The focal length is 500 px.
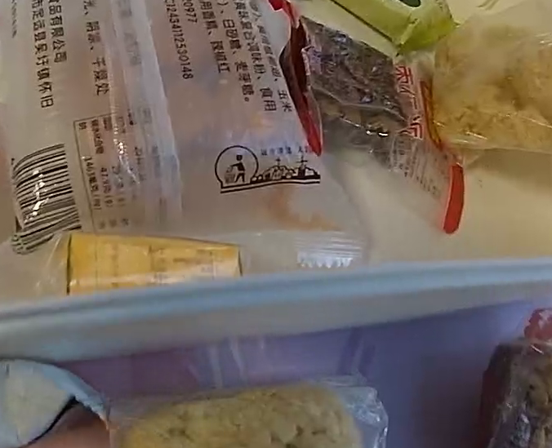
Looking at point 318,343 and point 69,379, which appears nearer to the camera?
point 69,379

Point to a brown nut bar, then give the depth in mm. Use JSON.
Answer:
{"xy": [528, 427], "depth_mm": 127}

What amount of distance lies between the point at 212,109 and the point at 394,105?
2.99 inches

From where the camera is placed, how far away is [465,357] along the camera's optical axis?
0.527 ft

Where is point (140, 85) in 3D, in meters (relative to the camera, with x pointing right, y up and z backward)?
(-0.032, 0.035, -0.119)

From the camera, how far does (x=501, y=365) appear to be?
139 mm

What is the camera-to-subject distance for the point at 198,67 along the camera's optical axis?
0.125 metres

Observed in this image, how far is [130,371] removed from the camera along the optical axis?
13.6 centimetres

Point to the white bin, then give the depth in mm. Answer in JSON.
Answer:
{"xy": [169, 312], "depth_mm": 62}

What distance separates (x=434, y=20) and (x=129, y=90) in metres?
0.140

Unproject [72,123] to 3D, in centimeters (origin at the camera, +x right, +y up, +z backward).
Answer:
(-4.8, 2.6, -11.3)

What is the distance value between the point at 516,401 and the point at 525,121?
0.092 m

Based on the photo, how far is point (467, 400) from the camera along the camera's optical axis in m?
0.155

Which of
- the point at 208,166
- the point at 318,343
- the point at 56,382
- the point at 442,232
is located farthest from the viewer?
the point at 442,232

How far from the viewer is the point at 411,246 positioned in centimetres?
16.8

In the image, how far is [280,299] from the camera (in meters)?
0.064

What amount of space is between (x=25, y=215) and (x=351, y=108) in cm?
10.4

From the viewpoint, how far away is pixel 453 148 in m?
0.175

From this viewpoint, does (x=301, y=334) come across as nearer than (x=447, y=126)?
Yes
